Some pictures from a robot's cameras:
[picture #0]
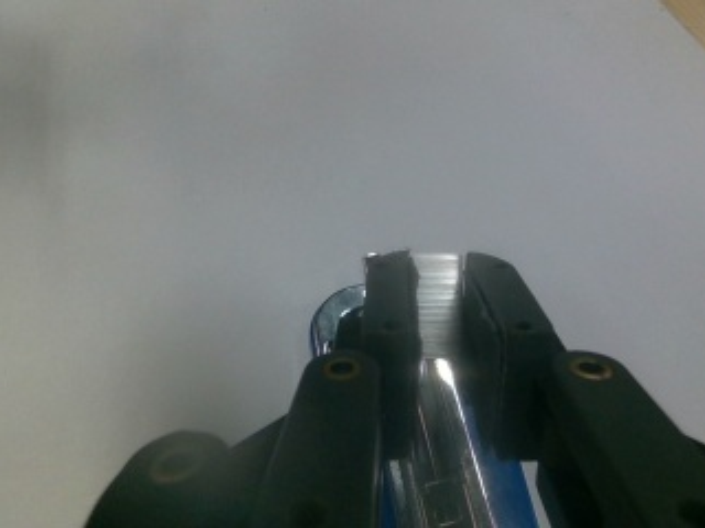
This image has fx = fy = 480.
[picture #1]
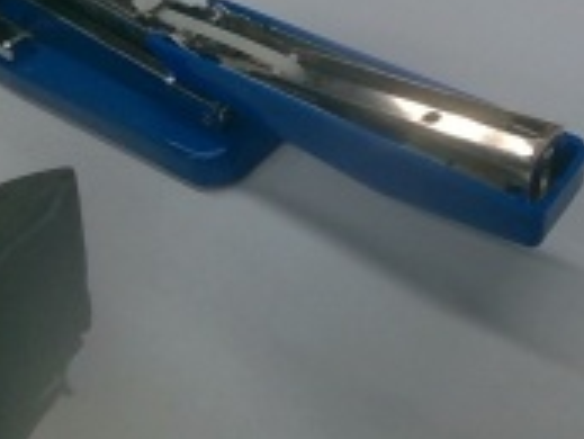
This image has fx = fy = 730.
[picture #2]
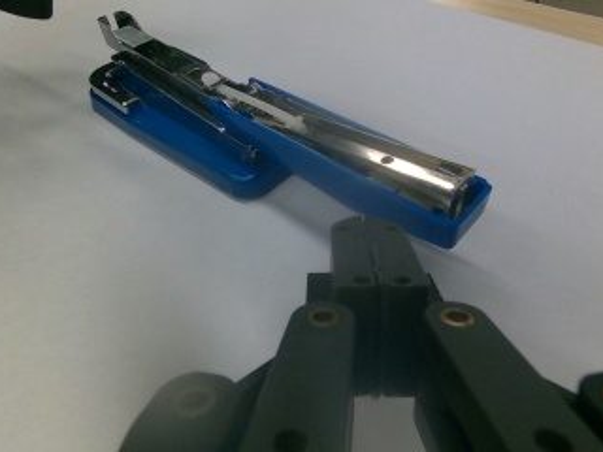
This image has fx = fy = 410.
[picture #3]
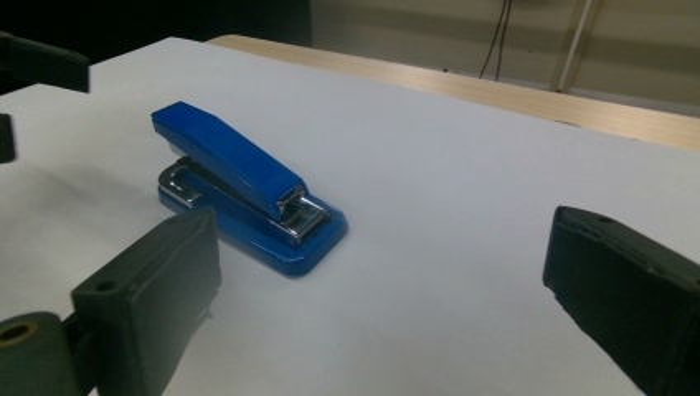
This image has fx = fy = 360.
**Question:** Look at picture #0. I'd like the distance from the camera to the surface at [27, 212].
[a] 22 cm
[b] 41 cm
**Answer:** a

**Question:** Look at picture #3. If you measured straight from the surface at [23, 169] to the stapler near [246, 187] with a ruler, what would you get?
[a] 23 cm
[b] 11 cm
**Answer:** a

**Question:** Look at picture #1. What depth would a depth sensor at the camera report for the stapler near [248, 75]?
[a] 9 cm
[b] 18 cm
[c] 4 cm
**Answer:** b

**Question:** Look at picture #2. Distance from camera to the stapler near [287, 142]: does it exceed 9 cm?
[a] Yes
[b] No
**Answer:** a

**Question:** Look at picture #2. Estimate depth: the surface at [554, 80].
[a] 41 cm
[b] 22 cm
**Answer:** b

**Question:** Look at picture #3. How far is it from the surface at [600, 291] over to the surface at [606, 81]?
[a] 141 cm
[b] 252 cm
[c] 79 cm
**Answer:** a

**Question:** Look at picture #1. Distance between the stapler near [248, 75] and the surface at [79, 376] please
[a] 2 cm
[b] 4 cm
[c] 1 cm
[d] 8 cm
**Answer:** d

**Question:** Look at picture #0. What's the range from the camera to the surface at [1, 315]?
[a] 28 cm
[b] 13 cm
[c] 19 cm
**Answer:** c

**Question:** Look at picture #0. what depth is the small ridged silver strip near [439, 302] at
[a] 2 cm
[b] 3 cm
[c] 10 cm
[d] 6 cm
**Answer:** c

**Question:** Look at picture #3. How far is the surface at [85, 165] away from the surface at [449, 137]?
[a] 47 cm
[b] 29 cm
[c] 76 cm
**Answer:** b

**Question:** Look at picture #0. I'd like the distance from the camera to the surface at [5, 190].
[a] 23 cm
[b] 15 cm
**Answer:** a

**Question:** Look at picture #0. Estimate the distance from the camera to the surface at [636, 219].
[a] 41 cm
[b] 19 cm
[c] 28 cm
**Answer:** b

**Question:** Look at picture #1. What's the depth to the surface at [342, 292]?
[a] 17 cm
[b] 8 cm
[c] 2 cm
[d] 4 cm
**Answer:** a

